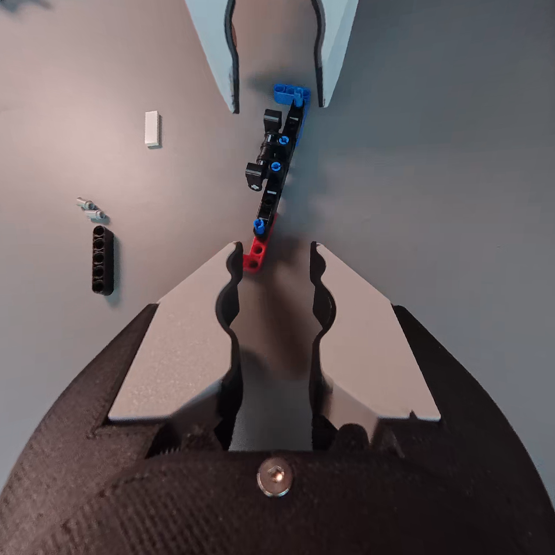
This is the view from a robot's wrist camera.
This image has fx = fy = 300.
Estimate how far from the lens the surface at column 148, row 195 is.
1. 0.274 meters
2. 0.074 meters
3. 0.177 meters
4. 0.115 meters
3
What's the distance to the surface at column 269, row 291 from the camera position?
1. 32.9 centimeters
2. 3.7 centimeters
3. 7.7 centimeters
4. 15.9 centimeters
4
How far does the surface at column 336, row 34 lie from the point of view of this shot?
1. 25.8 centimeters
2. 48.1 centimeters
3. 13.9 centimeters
3
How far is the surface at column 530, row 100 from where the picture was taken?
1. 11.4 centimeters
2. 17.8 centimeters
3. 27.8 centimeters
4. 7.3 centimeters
2
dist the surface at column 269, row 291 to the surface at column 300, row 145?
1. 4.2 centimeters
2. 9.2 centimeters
2
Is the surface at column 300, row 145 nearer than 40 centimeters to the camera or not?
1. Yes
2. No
1
